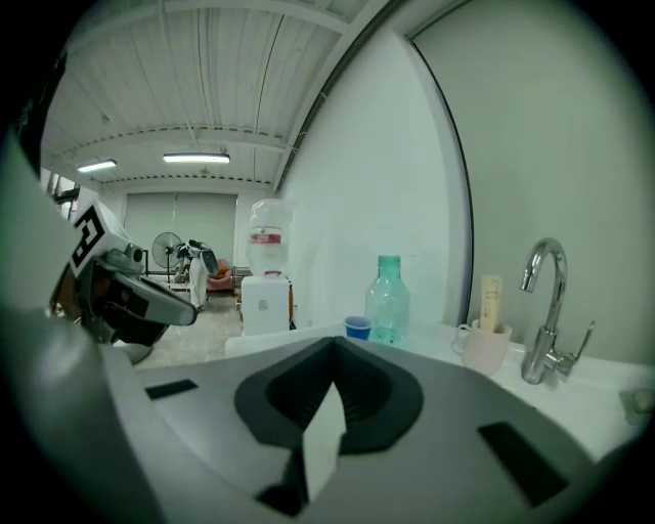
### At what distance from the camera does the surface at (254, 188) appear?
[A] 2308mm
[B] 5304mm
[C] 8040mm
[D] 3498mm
[D]

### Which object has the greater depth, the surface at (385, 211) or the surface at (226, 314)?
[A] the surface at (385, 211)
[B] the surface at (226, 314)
[B]

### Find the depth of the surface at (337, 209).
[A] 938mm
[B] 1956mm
[A]

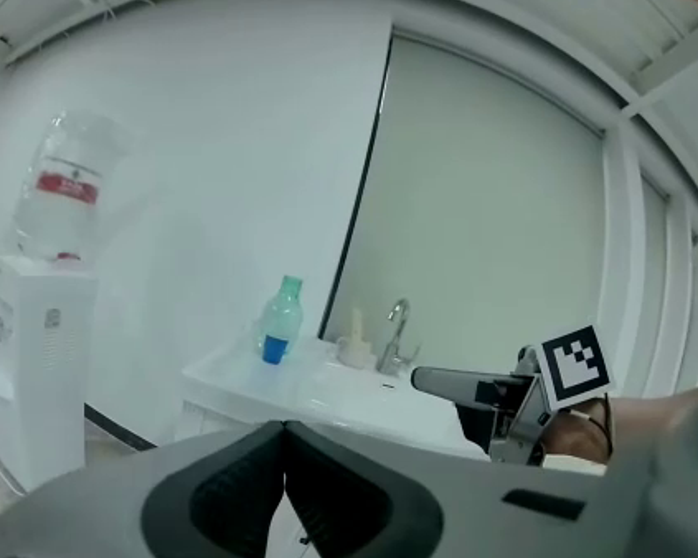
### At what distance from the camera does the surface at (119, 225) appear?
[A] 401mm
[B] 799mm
[B]

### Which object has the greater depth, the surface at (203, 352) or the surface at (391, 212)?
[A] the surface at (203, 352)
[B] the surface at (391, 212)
[B]

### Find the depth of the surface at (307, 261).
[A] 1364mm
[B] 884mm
[B]

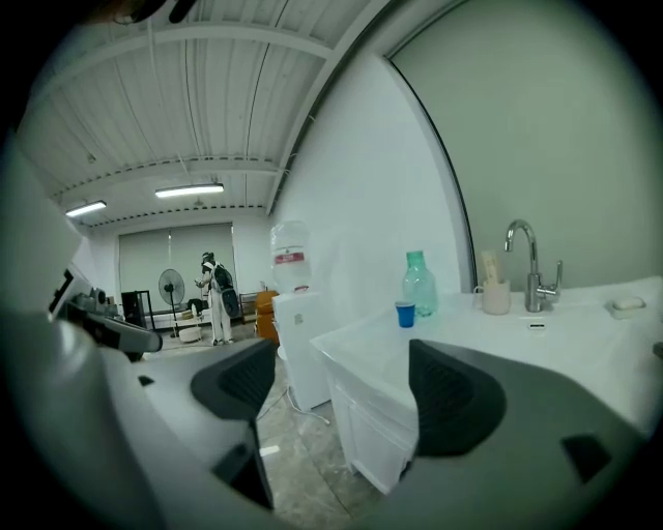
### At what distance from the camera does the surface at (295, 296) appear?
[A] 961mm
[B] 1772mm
[A]

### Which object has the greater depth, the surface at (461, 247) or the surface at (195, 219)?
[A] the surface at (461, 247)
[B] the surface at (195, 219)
[B]

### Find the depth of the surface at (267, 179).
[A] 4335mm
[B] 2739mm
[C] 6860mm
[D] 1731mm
[B]

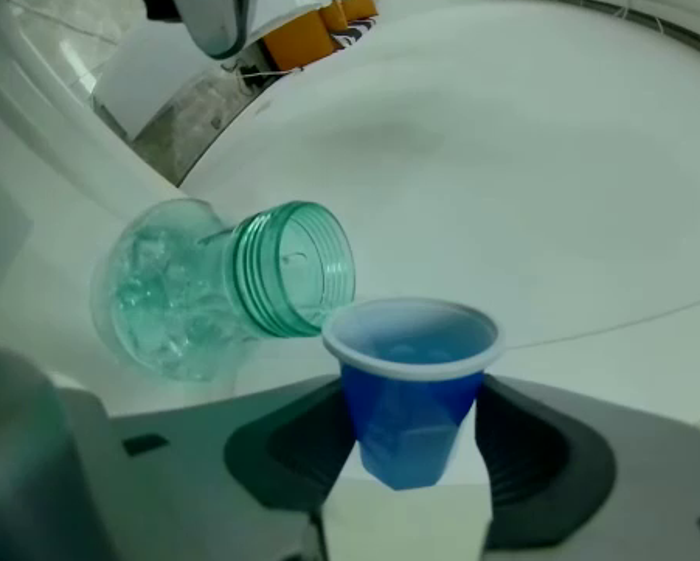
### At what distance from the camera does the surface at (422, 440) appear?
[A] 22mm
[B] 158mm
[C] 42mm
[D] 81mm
[D]

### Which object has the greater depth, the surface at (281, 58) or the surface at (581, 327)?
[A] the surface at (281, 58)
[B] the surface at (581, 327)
[A]

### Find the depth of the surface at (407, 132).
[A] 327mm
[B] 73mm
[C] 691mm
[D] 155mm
[A]

